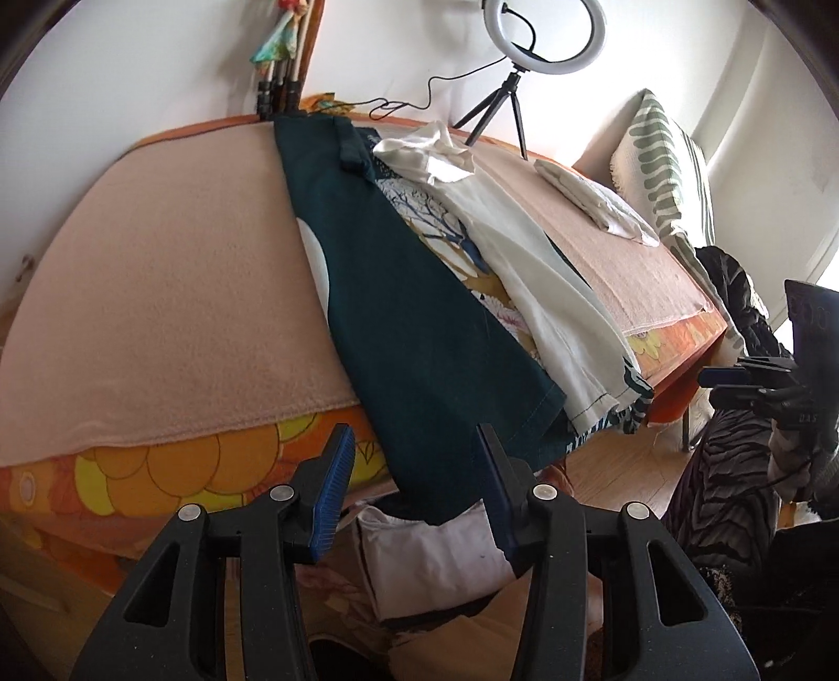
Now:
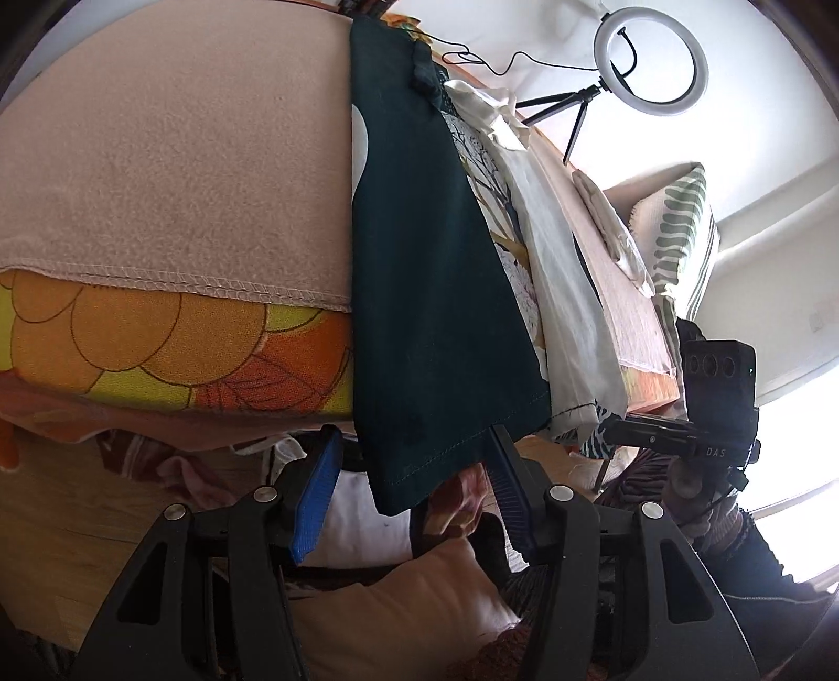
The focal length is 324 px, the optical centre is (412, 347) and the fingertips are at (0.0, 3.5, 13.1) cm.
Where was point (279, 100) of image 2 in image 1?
[234, 248]
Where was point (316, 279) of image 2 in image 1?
[305, 392]
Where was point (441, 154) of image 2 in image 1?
[388, 228]
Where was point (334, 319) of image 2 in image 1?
[328, 417]
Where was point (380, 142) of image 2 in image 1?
[333, 245]
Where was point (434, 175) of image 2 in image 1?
[389, 254]
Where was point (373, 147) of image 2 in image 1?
[328, 254]
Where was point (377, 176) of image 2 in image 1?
[340, 282]
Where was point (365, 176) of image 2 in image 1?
[331, 286]
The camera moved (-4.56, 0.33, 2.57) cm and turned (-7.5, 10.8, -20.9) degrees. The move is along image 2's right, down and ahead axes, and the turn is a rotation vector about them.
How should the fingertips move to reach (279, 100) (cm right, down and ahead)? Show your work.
Same point in image 1: (234, 248)
Lens distortion: too large to triangulate
Depth by eye: about 13.9 cm
Right of the camera: about -8.0 cm
Down from the camera: about -14.8 cm
From the fingertips = (right, down, depth) - fingertips = (-8.0, -14.8, 13.9) - (0.0, 3.5, 13.1) = (-8.0, -18.3, 0.8) cm
Between the fingers? no
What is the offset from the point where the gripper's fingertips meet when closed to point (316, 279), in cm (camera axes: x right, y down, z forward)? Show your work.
Same point in image 1: (305, 392)
Lens distortion: small
Without the rotation = (305, 392) rotated by (7.5, -10.8, 20.9) degrees = (231, 296)
Parallax in x = 231 - 316 = -85 px
Pixels from centre = 231 - 412 = -181 px
Depth = (focal length * move right - pixels from centre * move ahead) / parallax = (324 * (-4.56) - (-181) * 2.57) / (-85) = (-1477.44 - (-465.17)) / (-85) = -1012.27 / (-85) = 11.9 cm
Right of the camera: about -3.7 cm
Down from the camera: about -2.6 cm
From the fingertips = (right, down, depth) - fingertips = (-3.7, -2.6, 11.9) - (0.0, 3.5, 13.1) = (-3.7, -6.1, -1.2) cm
Between the fingers? no
